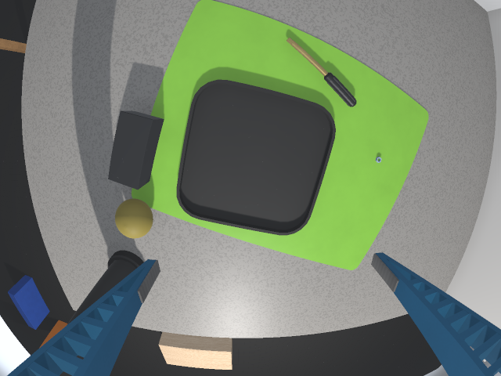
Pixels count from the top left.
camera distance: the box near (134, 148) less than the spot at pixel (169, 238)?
Yes.

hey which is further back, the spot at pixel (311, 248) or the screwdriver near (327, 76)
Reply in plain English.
That would be the spot at pixel (311, 248).

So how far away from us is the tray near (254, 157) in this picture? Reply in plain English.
About 35.2 centimetres.

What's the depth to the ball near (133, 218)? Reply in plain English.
Its depth is about 31.4 centimetres.

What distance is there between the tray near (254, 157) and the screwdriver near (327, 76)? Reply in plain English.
They're about 17.4 centimetres apart.

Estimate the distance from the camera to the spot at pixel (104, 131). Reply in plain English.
Depth: 33.1 centimetres.

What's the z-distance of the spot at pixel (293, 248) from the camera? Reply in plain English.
The spot at pixel (293, 248) sits about 40.7 centimetres away.

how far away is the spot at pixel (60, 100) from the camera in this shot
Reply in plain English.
Somewhere near 30.5 centimetres.

